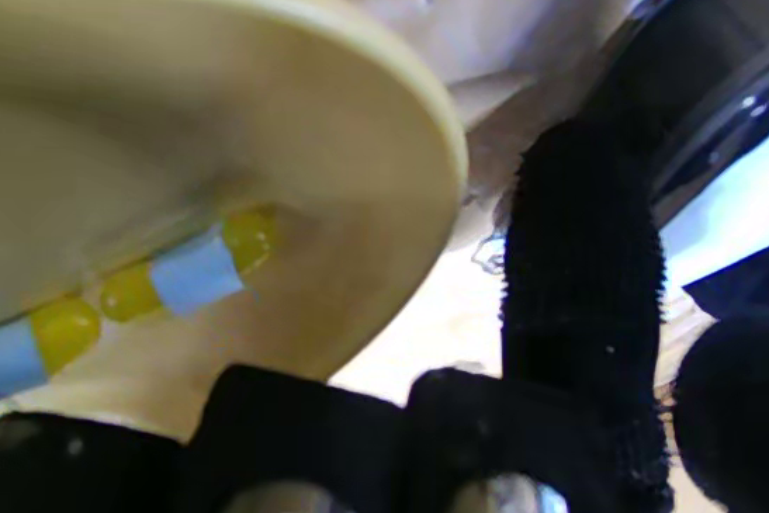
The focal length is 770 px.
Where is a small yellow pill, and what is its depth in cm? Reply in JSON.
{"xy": [194, 273], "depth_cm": 9.3}
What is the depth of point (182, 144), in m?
0.076
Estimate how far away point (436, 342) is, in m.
0.197
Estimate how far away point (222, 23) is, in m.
0.054
